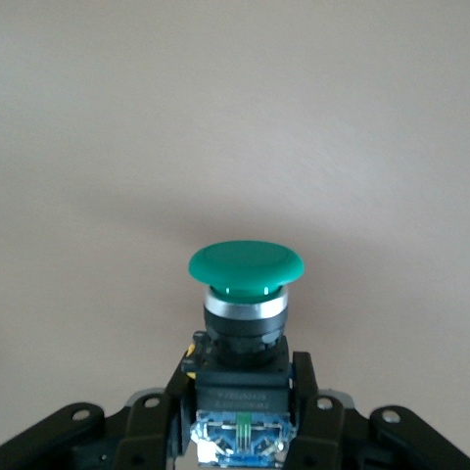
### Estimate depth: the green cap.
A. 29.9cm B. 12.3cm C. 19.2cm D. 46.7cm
B.

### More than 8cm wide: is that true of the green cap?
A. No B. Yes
A.

